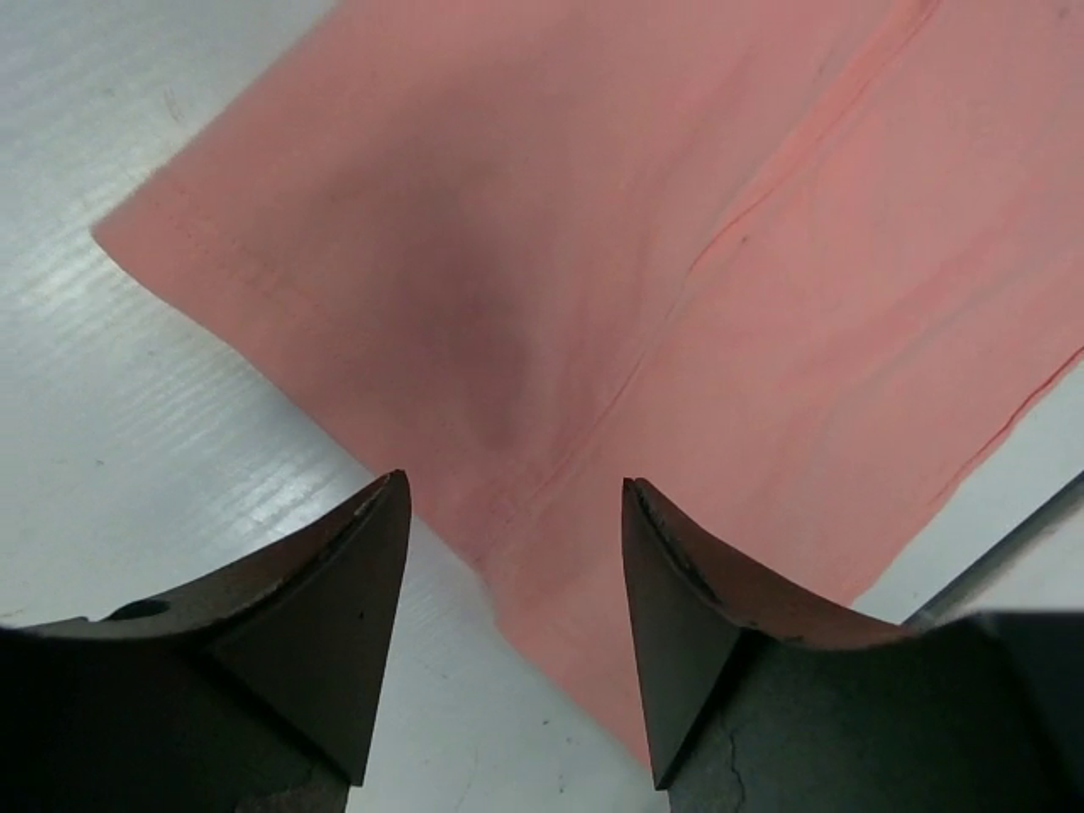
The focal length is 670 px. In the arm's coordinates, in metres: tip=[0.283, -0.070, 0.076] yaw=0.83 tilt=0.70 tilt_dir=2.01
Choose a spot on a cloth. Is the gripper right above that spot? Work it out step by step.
Cloth: pixel (678, 254)
Where the gripper would land: (456, 413)
Gap right in the picture: about 0.077 m
Gap up in the picture: about 0.051 m
Picture right, in the arm's axes = (cos(yaw), sin(yaw)) = (cos(0.83), sin(0.83)) = (0.675, 0.738)
Picture up, in the arm's axes = (-sin(yaw), cos(yaw)) = (-0.738, 0.675)
Move = gap right * picture right + gap up * picture up = 0.077 * (0.675, 0.738) + 0.051 * (-0.738, 0.675) = (0.014, 0.091) m
Target = tip + move = (0.283, -0.070) + (0.014, 0.091) = (0.297, 0.021) m
Distance to move = sqrt(0.014^2 + 0.091^2) = 0.092 m
Lined up (within 0.02 m)? 0.092 >= 0.02, so no
